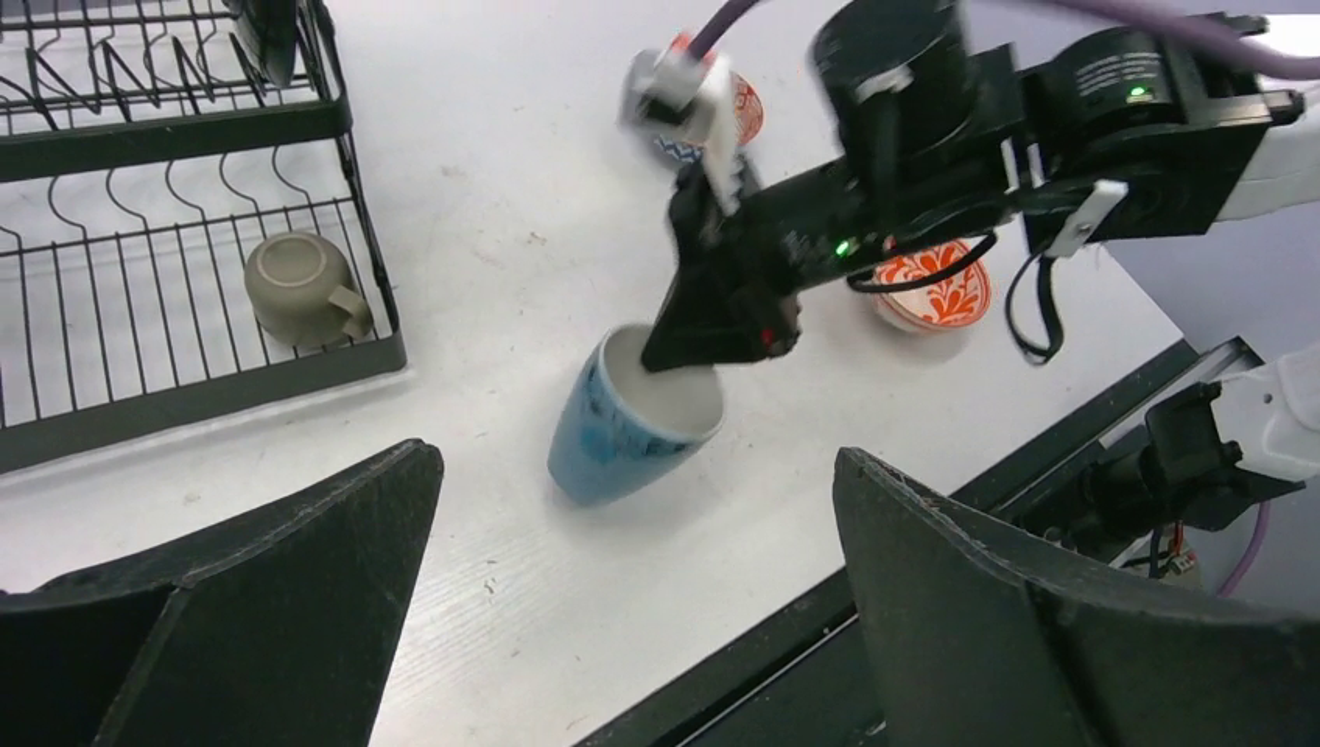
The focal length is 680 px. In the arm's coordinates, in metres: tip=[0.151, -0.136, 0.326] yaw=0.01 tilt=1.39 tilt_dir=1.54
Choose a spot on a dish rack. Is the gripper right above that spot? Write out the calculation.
Dish rack: pixel (162, 151)
Going straight down, the gripper lands at: (525, 643)
Gap right in the picture ≈ -0.170 m
Gap up in the picture ≈ 0.139 m
Picture right, in the arm's axes = (cos(yaw), sin(yaw)) = (cos(0.01), sin(0.01)) = (1.000, 0.010)
Picture up, in the arm's axes = (-sin(yaw), cos(yaw)) = (-0.010, 1.000)
Move = gap right * picture right + gap up * picture up = -0.170 * (1.000, 0.010) + 0.139 * (-0.010, 1.000) = (-0.171, 0.137) m
Target = tip + move = (0.151, -0.136) + (-0.171, 0.137) = (-0.020, 0.001) m
Distance to move = sqrt((-0.171)^2 + 0.137^2) = 0.219 m
Lined up (within 0.02 m)? 0.219 >= 0.02, so no
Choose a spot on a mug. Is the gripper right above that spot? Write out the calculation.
Mug: pixel (308, 304)
Going straight down, the gripper lands at: (525, 643)
Gap right in the picture ≈ -0.159 m
Gap up in the picture ≈ 0.184 m
Picture right, in the arm's axes = (cos(yaw), sin(yaw)) = (cos(0.01), sin(0.01)) = (1.000, 0.010)
Picture up, in the arm's axes = (-sin(yaw), cos(yaw)) = (-0.010, 1.000)
Move = gap right * picture right + gap up * picture up = -0.159 * (1.000, 0.010) + 0.184 * (-0.010, 1.000) = (-0.161, 0.182) m
Target = tip + move = (0.151, -0.136) + (-0.161, 0.182) = (-0.010, 0.046) m
Distance to move = sqrt((-0.161)^2 + 0.182^2) = 0.243 m
Lined up (within 0.02 m)? 0.243 >= 0.02, so no
